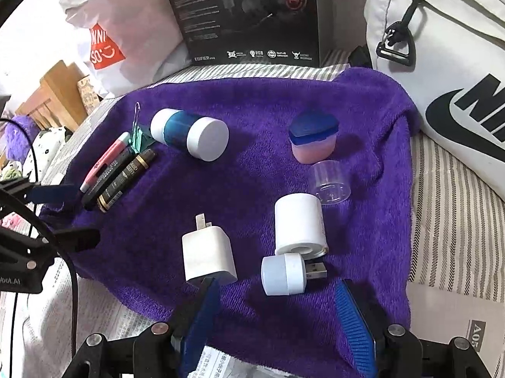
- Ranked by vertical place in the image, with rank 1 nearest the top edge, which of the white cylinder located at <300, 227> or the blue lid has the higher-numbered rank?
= the white cylinder
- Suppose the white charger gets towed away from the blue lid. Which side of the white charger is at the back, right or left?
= right
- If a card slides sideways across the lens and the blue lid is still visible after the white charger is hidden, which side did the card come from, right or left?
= left
